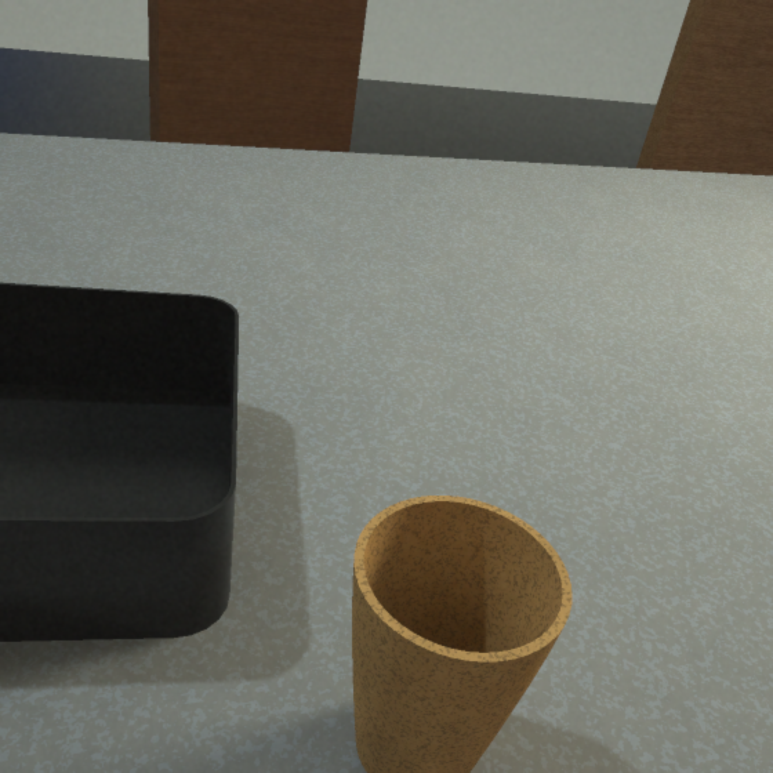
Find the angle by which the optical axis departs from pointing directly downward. About 57 degrees.
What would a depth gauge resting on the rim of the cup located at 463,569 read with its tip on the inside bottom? About 8.1 centimetres.
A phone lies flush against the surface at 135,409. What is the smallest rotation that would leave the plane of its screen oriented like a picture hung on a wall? About 90 degrees.
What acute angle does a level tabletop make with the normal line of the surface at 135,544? About 0 degrees.
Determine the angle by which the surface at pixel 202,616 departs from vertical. About 0 degrees.
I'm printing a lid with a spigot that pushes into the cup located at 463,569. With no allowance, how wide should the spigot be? About 5.6 centimetres.
